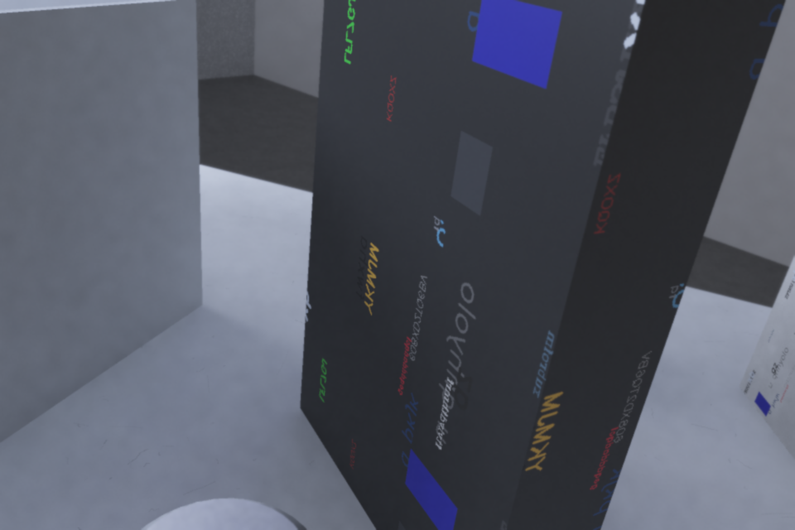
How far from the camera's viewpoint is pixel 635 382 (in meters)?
0.239

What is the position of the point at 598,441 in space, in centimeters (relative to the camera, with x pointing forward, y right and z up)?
(24.5, 7.3, -6.4)

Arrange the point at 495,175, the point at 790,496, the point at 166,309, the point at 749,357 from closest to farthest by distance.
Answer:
the point at 495,175 → the point at 790,496 → the point at 166,309 → the point at 749,357

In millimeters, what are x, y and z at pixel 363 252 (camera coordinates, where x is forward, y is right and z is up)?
(311, -16, 6)

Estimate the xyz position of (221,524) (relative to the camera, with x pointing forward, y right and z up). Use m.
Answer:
(0.172, -0.045, -0.066)

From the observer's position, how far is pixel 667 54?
173mm

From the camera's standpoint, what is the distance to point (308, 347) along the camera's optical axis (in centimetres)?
39.2

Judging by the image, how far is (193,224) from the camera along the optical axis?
47.6 centimetres

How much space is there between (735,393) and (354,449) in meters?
0.301

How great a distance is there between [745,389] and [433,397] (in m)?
0.322

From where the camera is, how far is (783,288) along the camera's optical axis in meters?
0.455

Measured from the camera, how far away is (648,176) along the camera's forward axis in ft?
0.628

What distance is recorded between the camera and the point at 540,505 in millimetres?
246

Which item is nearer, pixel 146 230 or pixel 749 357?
pixel 146 230

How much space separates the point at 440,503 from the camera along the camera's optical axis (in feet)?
0.922

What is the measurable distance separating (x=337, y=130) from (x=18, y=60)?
15.2 centimetres

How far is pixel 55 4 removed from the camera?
0.452m

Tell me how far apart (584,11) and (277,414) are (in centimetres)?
30.9

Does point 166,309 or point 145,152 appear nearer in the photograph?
point 145,152

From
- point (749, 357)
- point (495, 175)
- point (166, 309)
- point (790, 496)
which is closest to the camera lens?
point (495, 175)

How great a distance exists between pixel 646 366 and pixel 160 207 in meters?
0.322

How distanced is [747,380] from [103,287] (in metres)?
0.444

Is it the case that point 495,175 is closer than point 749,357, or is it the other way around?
point 495,175
